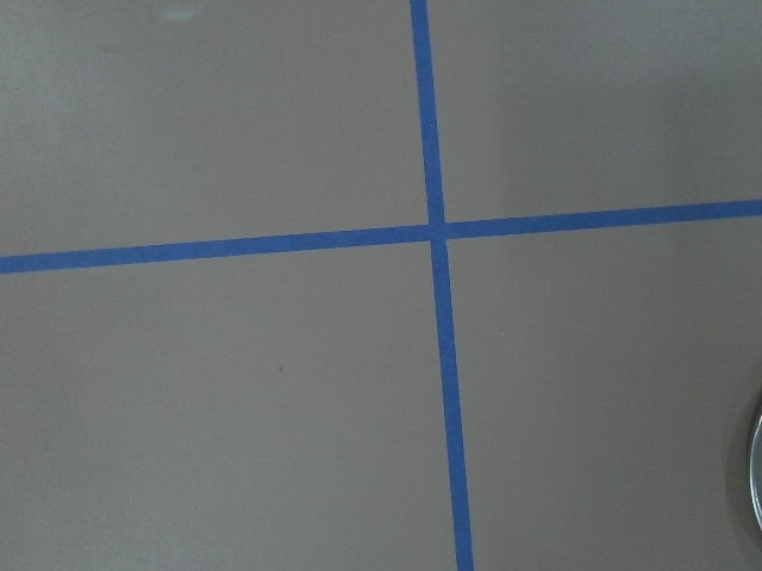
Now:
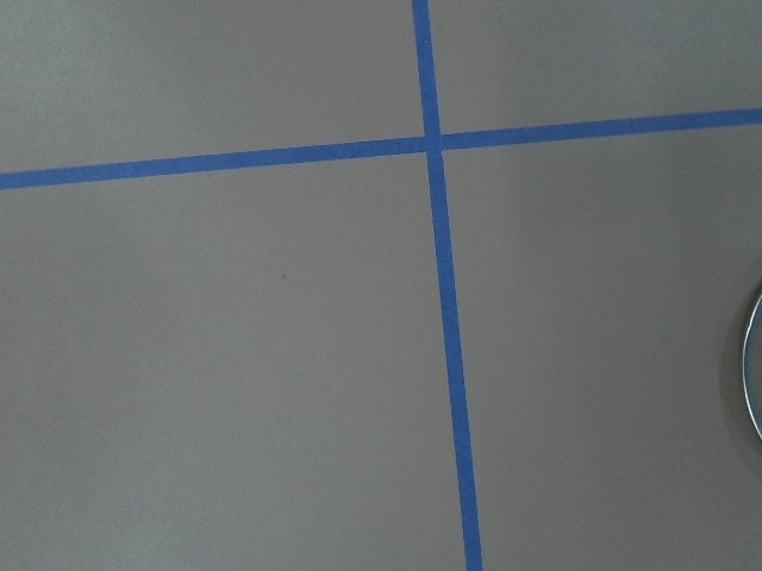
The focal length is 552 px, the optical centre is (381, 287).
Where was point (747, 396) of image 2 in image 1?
[752, 494]
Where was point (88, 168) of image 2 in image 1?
[78, 253]
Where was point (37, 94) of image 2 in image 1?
[24, 175]
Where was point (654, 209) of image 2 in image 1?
[660, 302]
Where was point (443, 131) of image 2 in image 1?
[447, 220]
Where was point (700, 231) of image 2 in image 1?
[706, 324]
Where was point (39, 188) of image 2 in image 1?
[26, 274]
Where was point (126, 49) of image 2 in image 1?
[119, 129]
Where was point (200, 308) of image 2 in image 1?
[194, 401]
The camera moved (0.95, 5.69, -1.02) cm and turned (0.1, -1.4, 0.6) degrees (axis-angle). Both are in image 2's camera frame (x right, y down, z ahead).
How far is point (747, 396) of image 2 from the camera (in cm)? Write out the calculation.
Same point in image 1: (752, 494)
Lens distortion: small
Corrected for the turn = (752, 494) rotated by (-0.1, 1.4, -0.6) degrees = (774, 495)
Disparity in y = 495 - 396 = 99 px
Pixels from centre = 495 - 287 = 208 px
Depth = (focal length * move down - pixels from centre * move ahead) / disparity = (552 * 5.69 - 208 * (-1.02)) / 99 = (3140.88 - (-212.16)) / 99 = 3353.04 / 99 = 33.9 cm
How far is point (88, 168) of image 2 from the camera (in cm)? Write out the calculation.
Same point in image 1: (78, 253)
Lens distortion: small
Corrected for the turn = (78, 253) rotated by (-0.1, 1.4, -0.6) degrees = (95, 257)
Disparity in y = 257 - 168 = 89 px
Pixels from centre = 257 - 287 = -30 px
Depth = (focal length * move down - pixels from centre * move ahead) / disparity = (552 * 5.69 - (-30) * (-1.02)) / 89 = (3140.88 - 30.6) / 89 = 3110.28 / 89 = 34.9 cm
